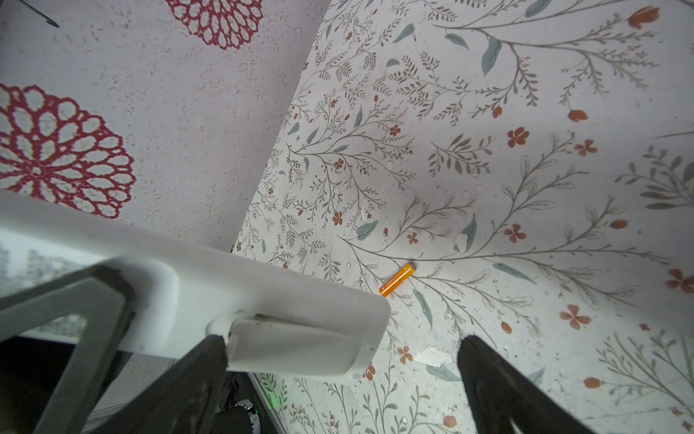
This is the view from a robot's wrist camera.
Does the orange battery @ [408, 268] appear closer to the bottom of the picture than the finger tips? No.
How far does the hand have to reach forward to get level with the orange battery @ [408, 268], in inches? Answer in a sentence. Along the tool axis, the orange battery @ [408, 268] sits beyond the tool tip by 4.9 inches.
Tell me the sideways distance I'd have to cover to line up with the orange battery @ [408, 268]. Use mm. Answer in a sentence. Centering the tool tip on the orange battery @ [408, 268] calls for a sideways translation of 65 millimetres right.
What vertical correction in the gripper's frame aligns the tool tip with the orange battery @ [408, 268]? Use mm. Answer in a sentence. The up/down move of the end effector in its own frame that lines it up with the orange battery @ [408, 268] is 67 millimetres down.
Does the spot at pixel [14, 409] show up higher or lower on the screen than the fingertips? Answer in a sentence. The spot at pixel [14, 409] is lower in the picture.
